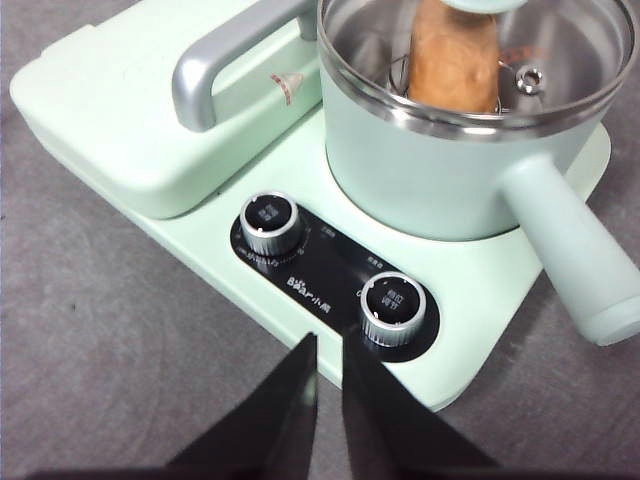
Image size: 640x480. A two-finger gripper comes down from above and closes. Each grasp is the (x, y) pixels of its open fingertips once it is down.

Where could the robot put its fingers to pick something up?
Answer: [[237, 258], [304, 201]]

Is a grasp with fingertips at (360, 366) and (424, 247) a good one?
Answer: No

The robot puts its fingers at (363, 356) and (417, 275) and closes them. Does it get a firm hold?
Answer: Yes

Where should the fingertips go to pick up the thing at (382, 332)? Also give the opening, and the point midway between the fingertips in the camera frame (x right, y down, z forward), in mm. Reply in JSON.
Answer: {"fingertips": [[341, 300], [442, 326]], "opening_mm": 54, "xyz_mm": [33, 39, 235]}

